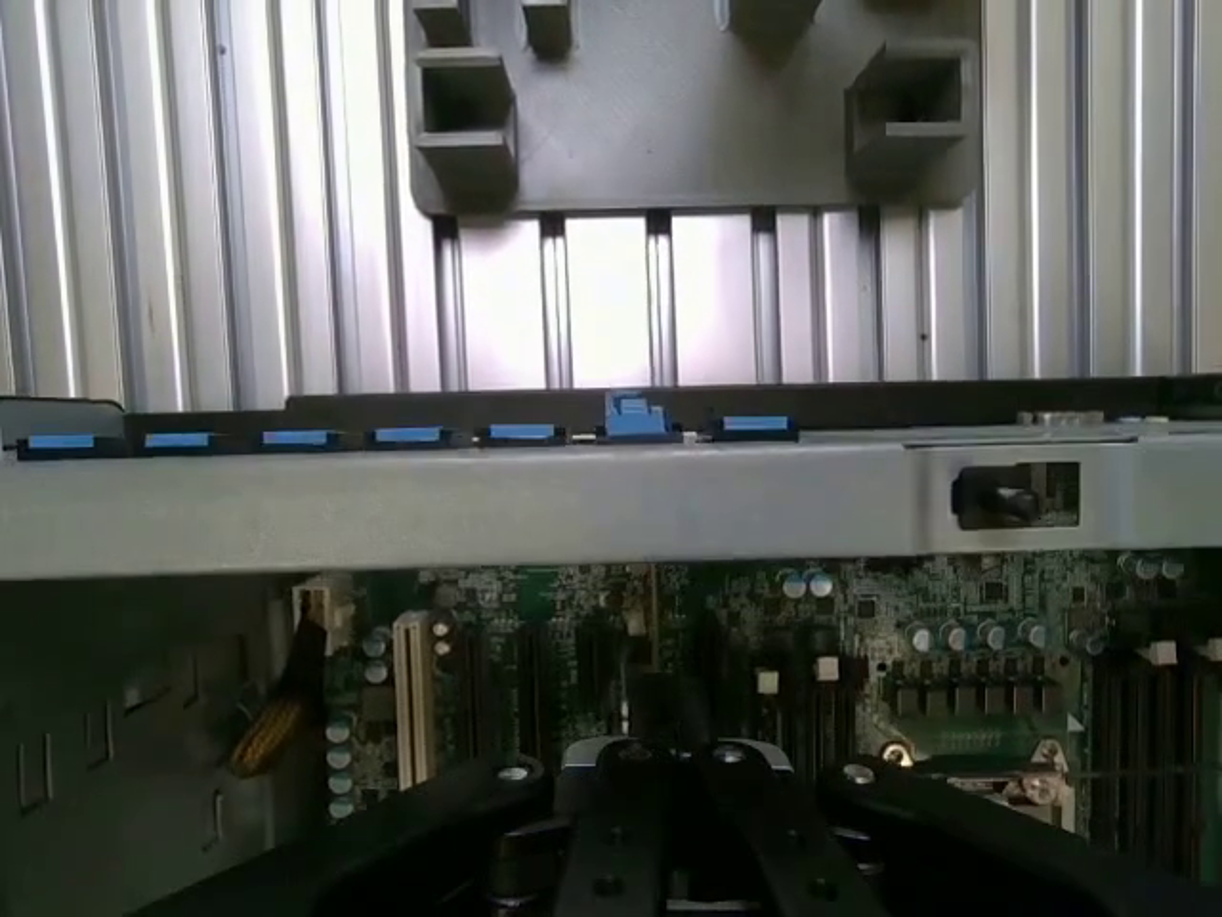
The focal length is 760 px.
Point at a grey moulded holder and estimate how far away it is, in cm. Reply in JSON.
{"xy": [587, 106], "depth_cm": 26.9}
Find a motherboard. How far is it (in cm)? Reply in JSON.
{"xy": [1045, 682], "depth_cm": 26.6}
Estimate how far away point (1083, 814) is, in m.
0.271
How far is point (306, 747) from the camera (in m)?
0.258
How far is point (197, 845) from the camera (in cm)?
19.8
